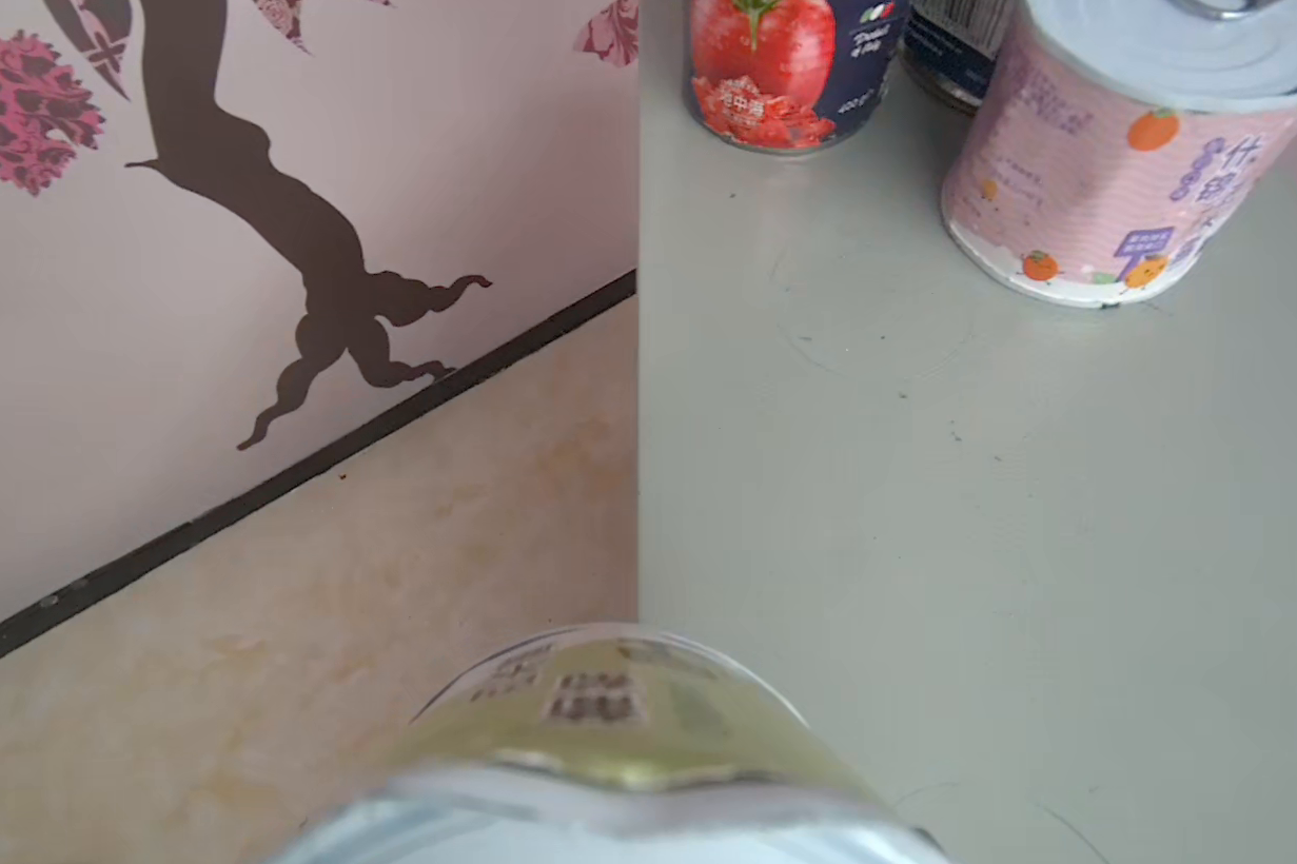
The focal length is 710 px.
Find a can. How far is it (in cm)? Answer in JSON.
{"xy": [1181, 44], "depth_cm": 16.9}
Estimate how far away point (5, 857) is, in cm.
48.5
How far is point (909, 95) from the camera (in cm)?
25.8
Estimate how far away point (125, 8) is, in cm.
37.5
